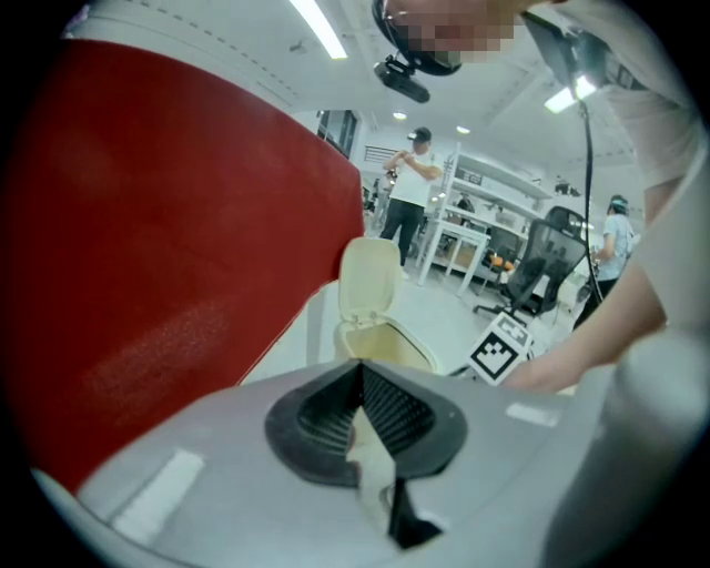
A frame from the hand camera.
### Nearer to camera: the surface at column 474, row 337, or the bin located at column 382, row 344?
The bin located at column 382, row 344

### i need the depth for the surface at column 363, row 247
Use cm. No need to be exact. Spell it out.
Thirty-eight centimetres

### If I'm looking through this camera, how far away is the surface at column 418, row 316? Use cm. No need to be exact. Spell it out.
One hundred twenty-eight centimetres

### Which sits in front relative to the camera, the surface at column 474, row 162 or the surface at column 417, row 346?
The surface at column 417, row 346

